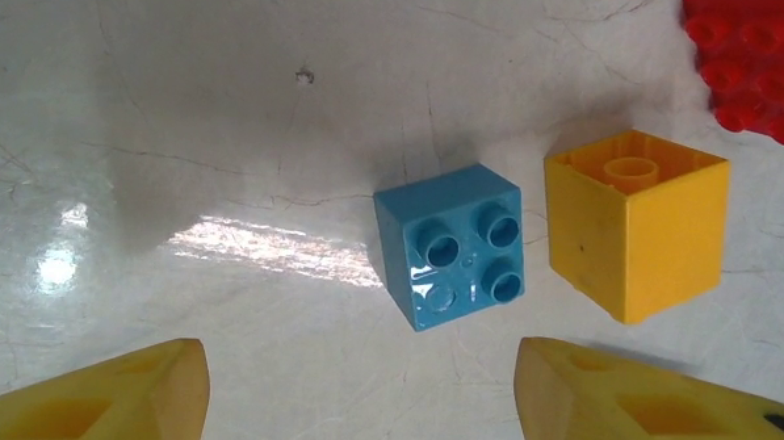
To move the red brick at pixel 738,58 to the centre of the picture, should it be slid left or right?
left
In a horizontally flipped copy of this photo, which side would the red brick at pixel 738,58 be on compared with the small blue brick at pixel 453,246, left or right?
left
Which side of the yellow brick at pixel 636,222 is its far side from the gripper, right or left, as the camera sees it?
right
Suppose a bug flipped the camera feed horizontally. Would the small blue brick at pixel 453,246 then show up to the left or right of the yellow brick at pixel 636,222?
right
